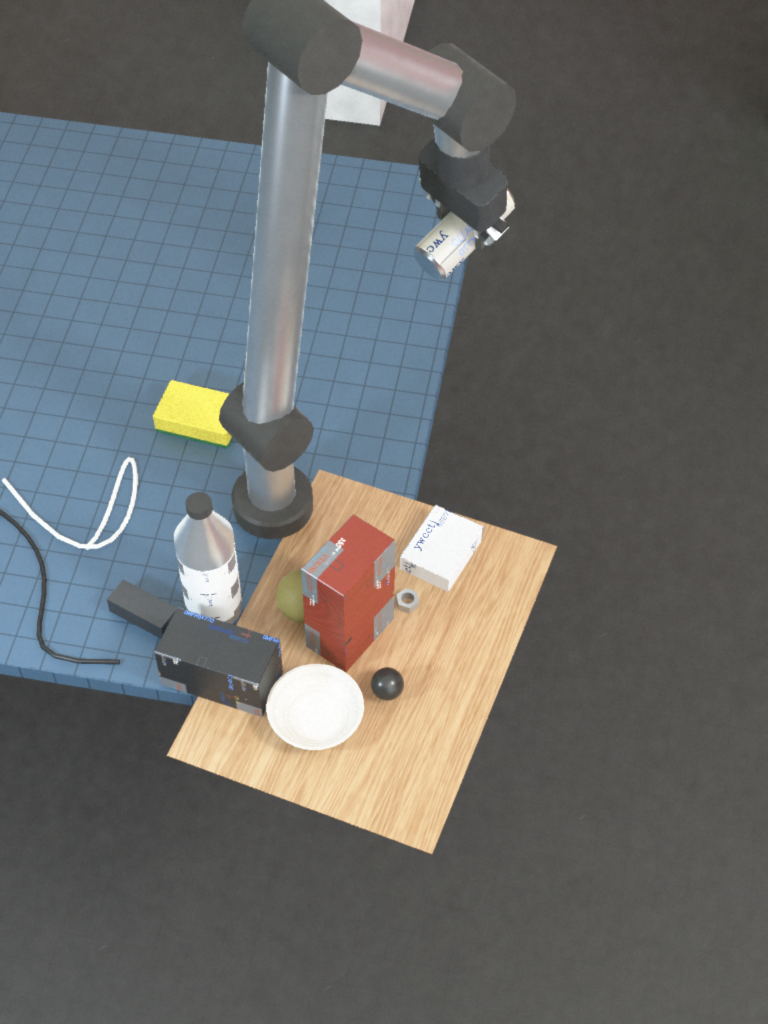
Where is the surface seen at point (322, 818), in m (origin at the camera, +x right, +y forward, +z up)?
(-0.095, 2.451, -0.475)

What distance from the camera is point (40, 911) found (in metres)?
2.36

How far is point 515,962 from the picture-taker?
7.606 ft

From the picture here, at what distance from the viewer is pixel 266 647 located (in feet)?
6.04

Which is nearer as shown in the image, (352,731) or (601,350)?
(352,731)

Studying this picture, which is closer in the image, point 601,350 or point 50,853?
point 50,853

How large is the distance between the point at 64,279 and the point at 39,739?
74.4 cm

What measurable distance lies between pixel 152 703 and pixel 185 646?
75.7cm

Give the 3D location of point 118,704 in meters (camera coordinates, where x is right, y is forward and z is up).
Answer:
(-0.431, 2.566, -0.312)

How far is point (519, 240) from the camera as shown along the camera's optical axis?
319.7 centimetres

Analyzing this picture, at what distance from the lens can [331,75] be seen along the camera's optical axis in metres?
1.52

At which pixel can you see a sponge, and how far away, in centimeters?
(192, 414), 210.4 centimeters

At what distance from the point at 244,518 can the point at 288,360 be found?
280 mm

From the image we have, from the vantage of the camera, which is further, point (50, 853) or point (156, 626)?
point (50, 853)

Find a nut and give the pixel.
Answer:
(408, 595)

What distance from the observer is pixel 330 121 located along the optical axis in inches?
134.10

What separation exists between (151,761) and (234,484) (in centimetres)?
66.1

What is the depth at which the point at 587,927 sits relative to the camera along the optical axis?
7.711 ft

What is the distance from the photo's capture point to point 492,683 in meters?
1.90
